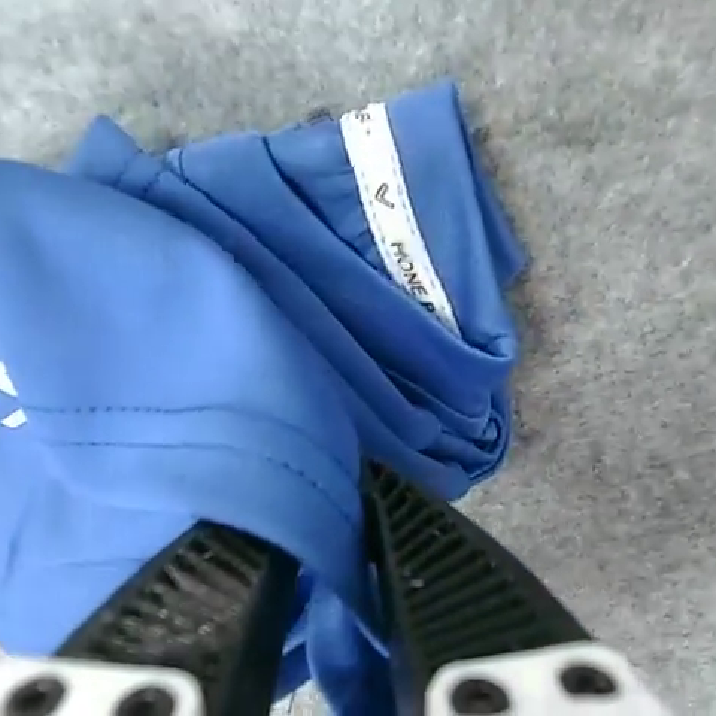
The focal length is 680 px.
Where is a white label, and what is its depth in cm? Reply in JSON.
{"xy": [366, 127], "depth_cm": 14.0}
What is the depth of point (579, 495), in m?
0.202
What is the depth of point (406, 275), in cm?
15.0
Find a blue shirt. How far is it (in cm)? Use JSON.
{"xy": [273, 261], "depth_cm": 14.2}
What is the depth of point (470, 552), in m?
0.099
